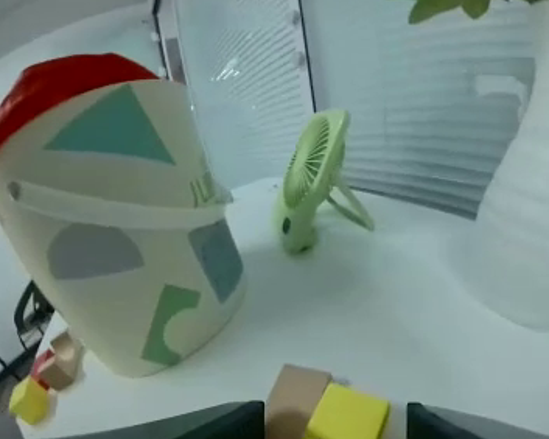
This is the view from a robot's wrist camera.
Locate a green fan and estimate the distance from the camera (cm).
(310, 182), 26 centimetres
